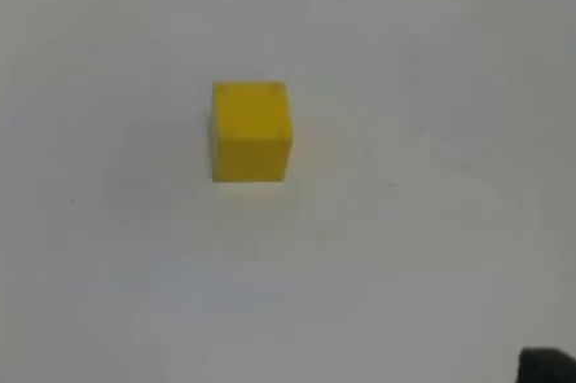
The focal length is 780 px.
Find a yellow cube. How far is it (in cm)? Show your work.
Pixel: (251, 132)
Endpoints: (251, 82), (251, 180)
Size in the image = 180 - 82 = 98 px
Actual size ≈ 5.4 cm
Distance from the camera = focal length × actual size / size in the image = 780 × 5.4 / 98 = 43.0 cm
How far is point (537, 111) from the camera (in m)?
0.491
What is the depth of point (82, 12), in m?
0.516
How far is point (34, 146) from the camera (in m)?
0.447
